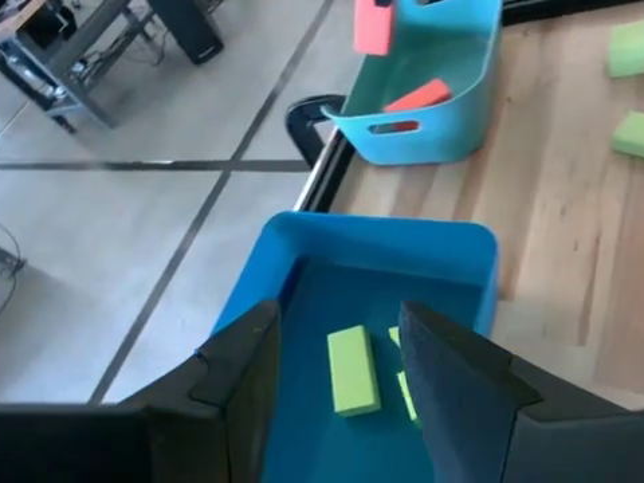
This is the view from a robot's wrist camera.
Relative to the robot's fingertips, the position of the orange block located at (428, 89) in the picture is higher.
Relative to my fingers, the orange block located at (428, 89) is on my right.
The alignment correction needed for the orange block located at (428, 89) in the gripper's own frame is 11 cm right and 5 cm up.
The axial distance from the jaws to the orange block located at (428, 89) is 35 cm.
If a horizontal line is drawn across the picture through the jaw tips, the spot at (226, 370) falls below it.
